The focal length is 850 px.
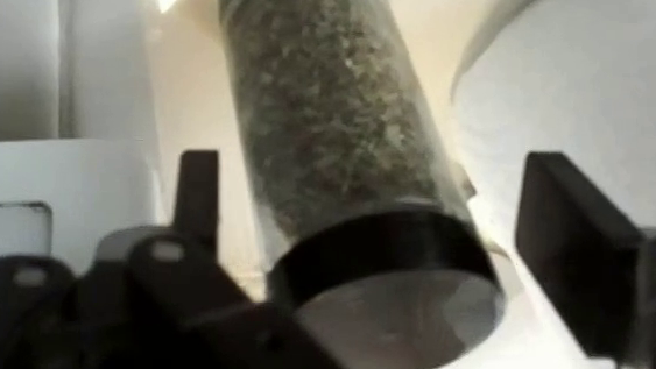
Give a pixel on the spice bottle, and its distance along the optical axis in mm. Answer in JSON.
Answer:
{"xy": [343, 137], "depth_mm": 178}

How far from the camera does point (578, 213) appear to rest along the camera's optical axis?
0.149 m

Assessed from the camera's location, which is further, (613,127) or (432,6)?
(432,6)

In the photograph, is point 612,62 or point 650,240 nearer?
point 650,240

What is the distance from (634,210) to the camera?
0.200m

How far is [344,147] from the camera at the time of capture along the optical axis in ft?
0.579

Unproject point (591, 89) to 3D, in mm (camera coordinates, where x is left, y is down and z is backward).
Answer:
(-62, -23, -213)

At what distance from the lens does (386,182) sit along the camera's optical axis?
0.564 feet

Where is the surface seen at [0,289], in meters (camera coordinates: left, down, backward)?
(0.043, 0.014, -0.109)

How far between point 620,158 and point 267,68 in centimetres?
8.3

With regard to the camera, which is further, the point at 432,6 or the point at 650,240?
the point at 432,6

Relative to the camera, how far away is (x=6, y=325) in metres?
0.103

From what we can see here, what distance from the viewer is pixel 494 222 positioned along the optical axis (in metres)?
0.254

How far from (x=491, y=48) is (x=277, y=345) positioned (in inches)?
6.46

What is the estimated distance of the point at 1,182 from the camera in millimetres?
200

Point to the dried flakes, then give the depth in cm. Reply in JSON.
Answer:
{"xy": [312, 59], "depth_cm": 19.1}

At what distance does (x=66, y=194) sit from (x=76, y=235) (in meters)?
0.011

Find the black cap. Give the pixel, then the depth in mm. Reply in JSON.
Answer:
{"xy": [347, 256], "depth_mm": 161}

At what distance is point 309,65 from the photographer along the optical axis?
0.191m

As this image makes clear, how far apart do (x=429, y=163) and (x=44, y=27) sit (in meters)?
0.102
